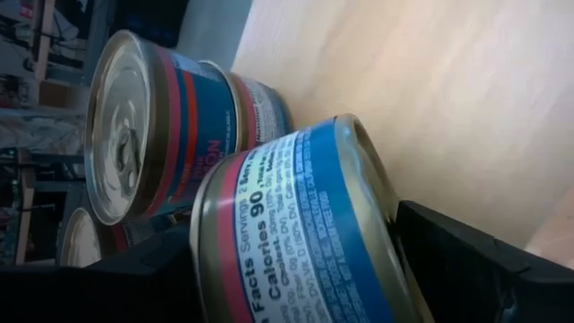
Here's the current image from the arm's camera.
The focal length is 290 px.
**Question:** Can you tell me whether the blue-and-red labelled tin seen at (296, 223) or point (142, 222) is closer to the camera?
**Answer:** The blue-and-red labelled tin seen at (296, 223).

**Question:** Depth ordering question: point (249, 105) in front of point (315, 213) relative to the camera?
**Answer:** No.

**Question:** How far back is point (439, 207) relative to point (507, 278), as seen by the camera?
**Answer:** About 5.4cm.

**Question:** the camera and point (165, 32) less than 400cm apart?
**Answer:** Yes.

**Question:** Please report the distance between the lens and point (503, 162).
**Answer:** About 10.1cm.

